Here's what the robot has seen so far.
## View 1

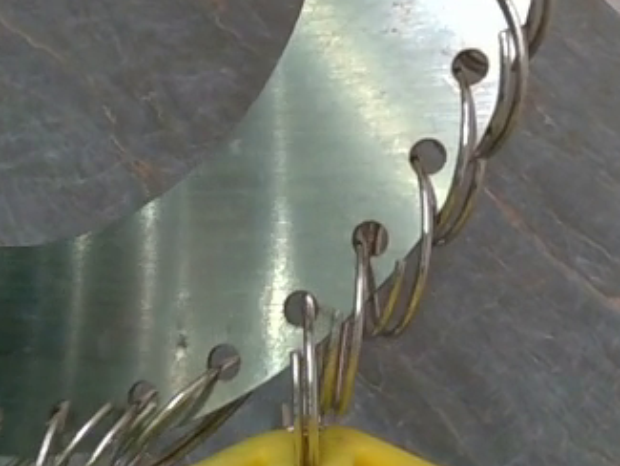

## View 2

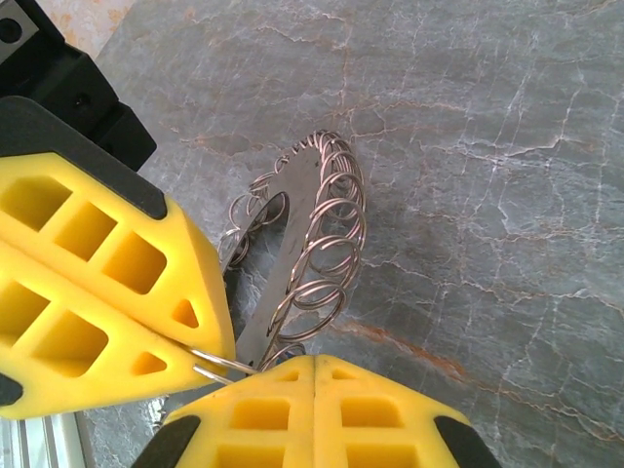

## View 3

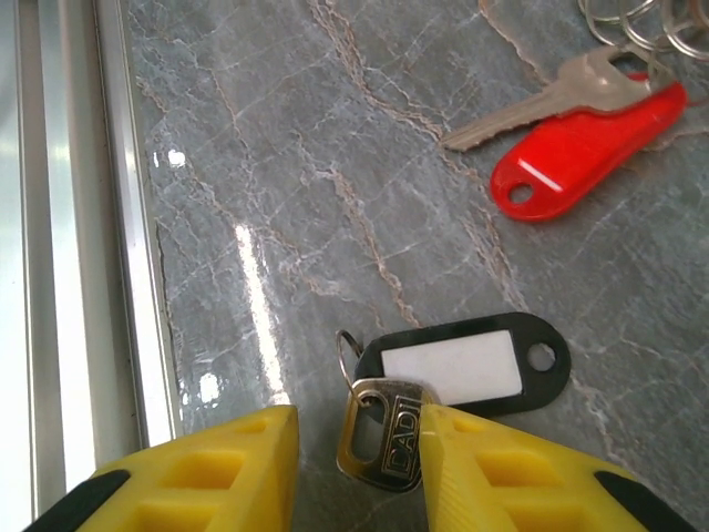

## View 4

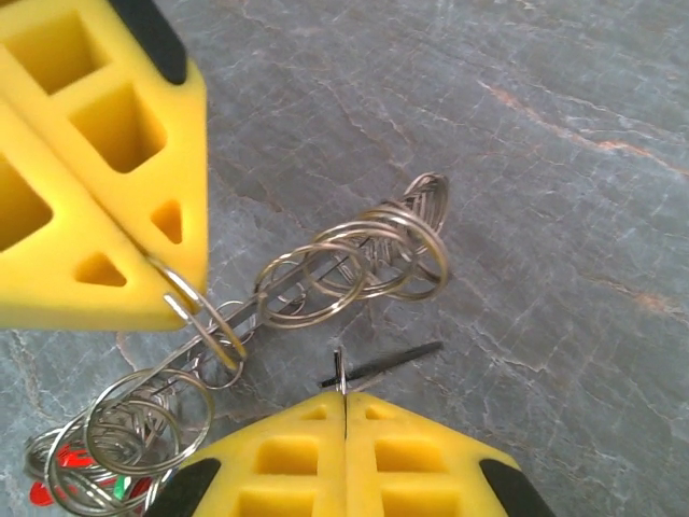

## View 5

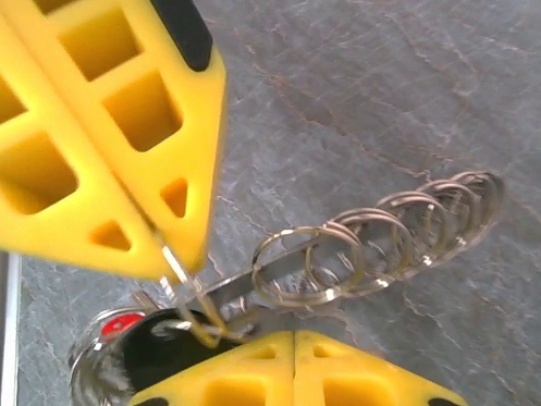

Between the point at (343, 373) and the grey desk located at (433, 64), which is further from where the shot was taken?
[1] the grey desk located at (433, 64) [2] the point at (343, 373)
[1] the grey desk located at (433, 64)
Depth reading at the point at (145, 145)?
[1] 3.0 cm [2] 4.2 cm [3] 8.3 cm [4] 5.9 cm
[3] 8.3 cm
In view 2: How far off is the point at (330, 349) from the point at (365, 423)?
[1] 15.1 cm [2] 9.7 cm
[2] 9.7 cm
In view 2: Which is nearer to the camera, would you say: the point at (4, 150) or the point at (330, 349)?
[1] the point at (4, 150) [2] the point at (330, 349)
[1] the point at (4, 150)
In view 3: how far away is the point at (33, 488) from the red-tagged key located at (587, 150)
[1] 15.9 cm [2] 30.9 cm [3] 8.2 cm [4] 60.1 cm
[1] 15.9 cm
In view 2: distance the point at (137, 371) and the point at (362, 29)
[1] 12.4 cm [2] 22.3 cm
[2] 22.3 cm
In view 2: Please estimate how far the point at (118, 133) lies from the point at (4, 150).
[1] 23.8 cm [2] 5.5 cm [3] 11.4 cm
[2] 5.5 cm
